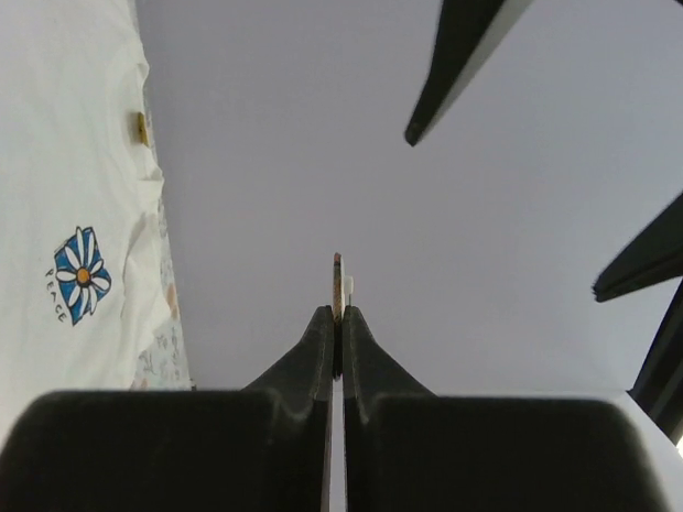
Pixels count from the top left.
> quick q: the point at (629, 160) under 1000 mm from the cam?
yes
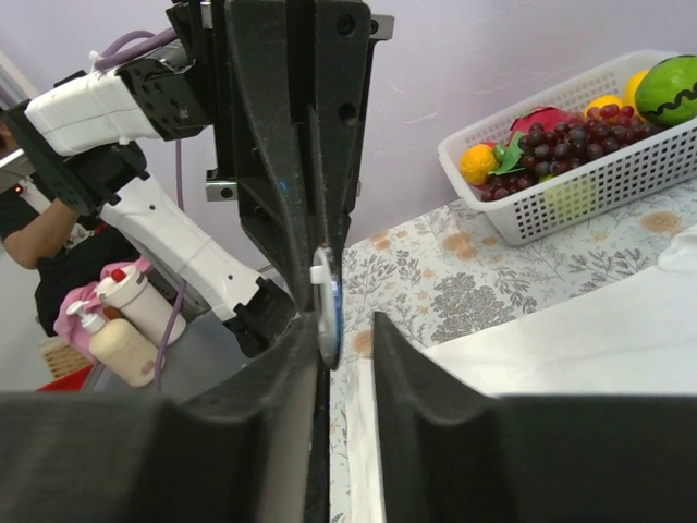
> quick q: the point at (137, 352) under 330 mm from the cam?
no
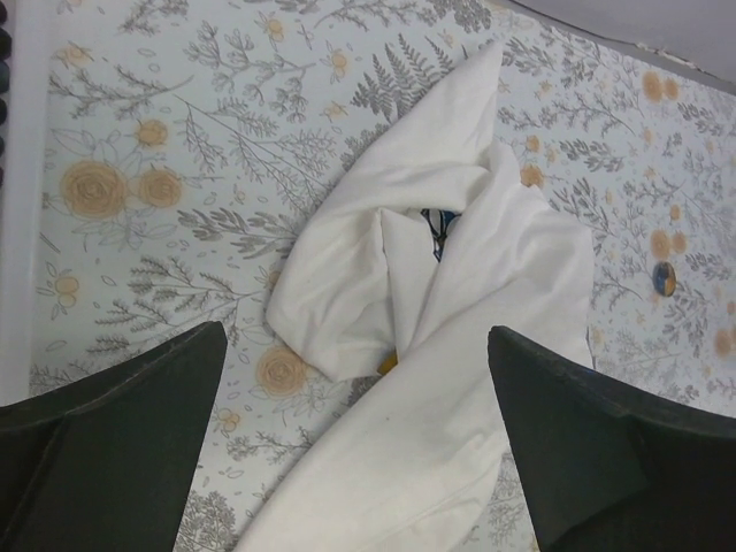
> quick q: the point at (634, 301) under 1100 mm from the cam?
yes
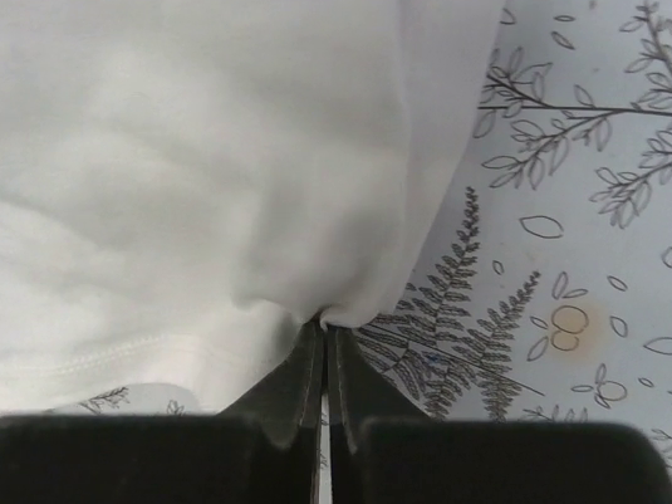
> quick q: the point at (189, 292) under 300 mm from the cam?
yes
